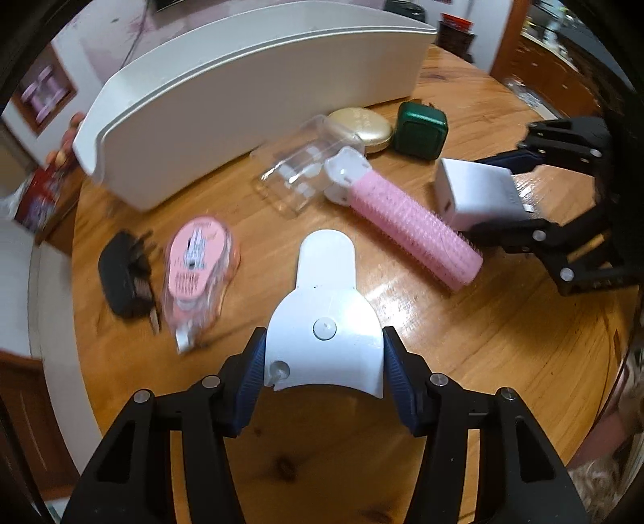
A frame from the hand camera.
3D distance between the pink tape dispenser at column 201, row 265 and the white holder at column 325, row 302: 7 cm
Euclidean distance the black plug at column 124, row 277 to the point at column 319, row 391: 13 cm
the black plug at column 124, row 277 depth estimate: 12 cm
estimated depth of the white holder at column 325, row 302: 12 cm
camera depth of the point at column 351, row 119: 16 cm
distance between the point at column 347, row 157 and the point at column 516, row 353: 16 cm
